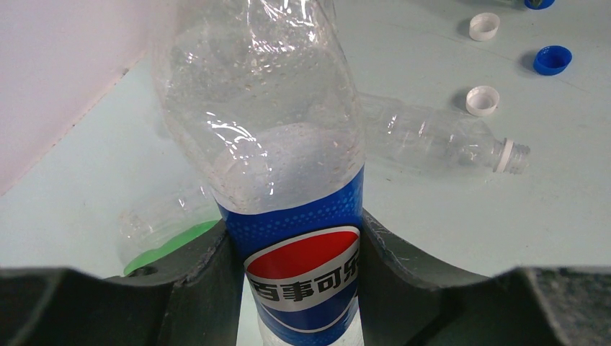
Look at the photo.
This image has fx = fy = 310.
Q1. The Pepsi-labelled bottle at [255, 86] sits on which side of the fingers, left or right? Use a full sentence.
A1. In this image, the Pepsi-labelled bottle at [255, 86] sits on the gripper's left.

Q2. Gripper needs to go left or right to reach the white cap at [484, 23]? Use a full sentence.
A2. Horizontally, the white cap at [484, 23] is offset from the gripper to the right.

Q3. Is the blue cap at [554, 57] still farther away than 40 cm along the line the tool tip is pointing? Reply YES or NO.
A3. NO

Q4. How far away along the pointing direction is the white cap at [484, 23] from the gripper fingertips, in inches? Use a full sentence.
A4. The white cap at [484, 23] lies ahead of the gripper tips, along the gripper axis, by 11.5 in.

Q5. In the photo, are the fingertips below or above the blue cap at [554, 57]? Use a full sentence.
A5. The fingertips appear below the blue cap at [554, 57] in the photo.

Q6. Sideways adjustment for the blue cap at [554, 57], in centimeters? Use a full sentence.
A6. Laterally, the blue cap at [554, 57] lies away from the gripper tips by 26.7 cm right.

